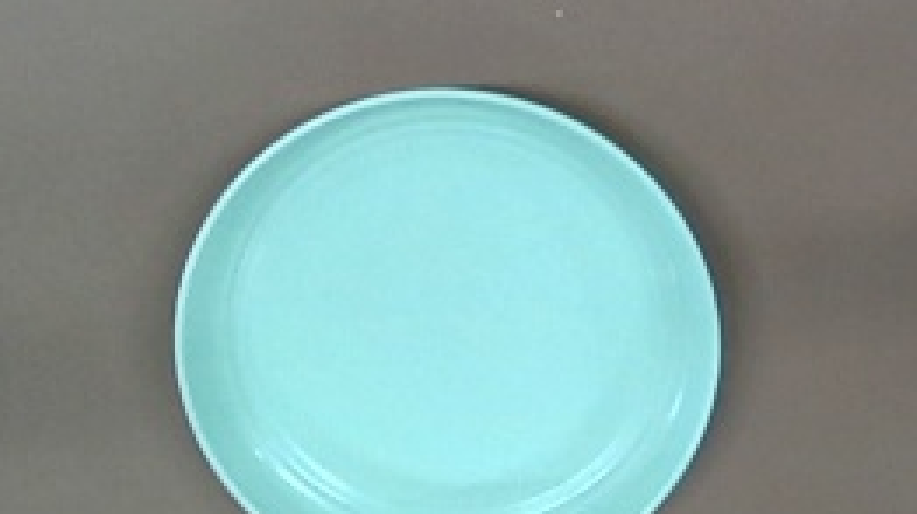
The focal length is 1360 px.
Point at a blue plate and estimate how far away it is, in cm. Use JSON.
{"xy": [453, 316], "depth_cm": 51.4}
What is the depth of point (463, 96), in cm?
47.3
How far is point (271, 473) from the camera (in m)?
0.517
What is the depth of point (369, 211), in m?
0.503
